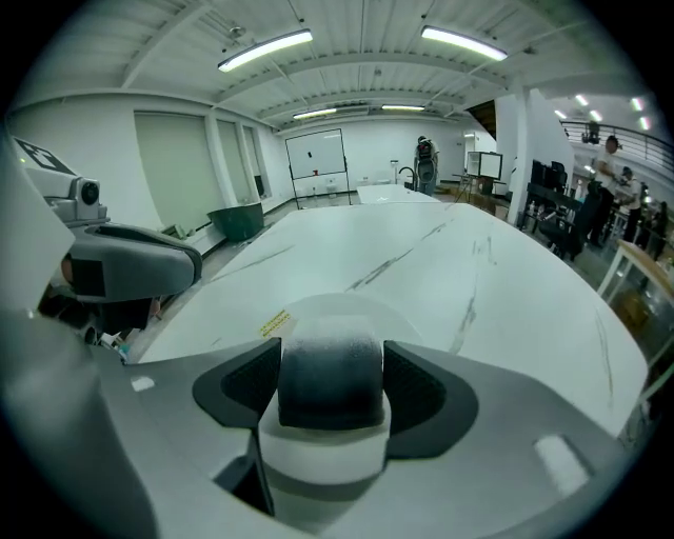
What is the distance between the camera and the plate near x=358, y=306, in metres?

0.177 m.

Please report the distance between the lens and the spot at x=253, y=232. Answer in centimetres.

292.2 cm.

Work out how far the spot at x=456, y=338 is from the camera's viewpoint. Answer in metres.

0.125 m.

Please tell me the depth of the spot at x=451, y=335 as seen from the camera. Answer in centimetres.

12.9 cm.

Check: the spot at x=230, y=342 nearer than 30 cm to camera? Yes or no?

Yes.

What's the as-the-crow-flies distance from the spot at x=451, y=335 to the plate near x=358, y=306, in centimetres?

10.2 cm.

